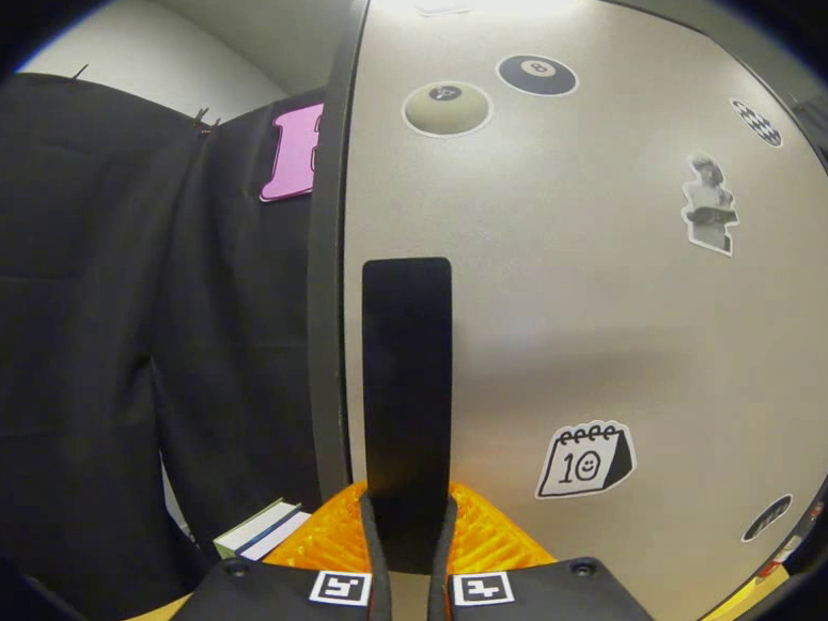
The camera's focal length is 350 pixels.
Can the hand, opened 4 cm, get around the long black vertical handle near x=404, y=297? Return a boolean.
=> true
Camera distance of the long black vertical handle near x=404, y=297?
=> around 11.0 cm
